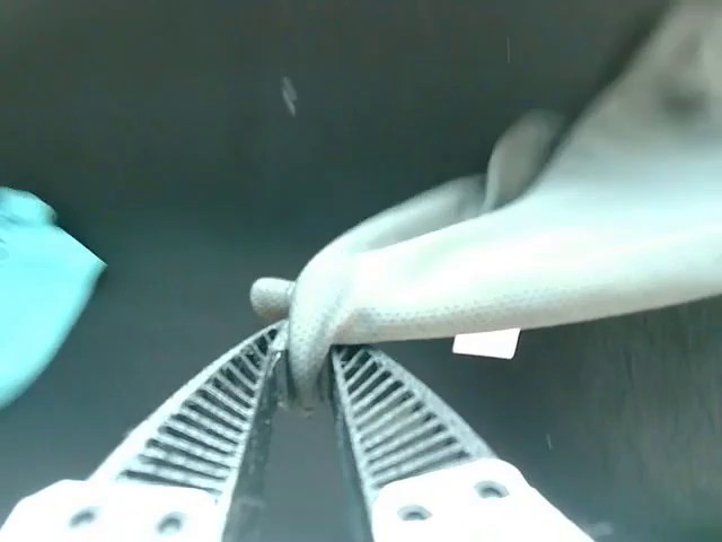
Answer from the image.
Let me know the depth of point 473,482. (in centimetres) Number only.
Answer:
7.8
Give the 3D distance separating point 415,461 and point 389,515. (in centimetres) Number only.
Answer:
1.4
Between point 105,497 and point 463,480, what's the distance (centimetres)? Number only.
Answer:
5.2
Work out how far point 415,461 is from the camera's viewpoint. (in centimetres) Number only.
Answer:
8.5
